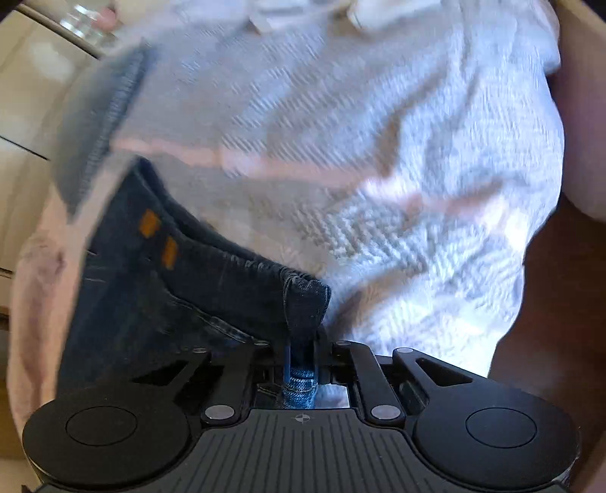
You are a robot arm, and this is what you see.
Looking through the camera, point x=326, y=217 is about 17.6 centimeters away.
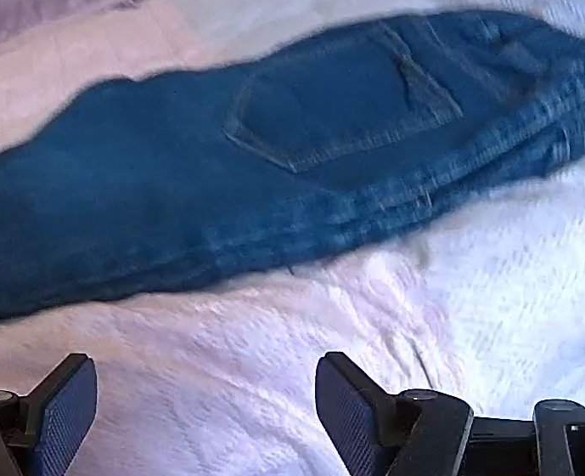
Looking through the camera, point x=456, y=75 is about 40.3 centimeters away.
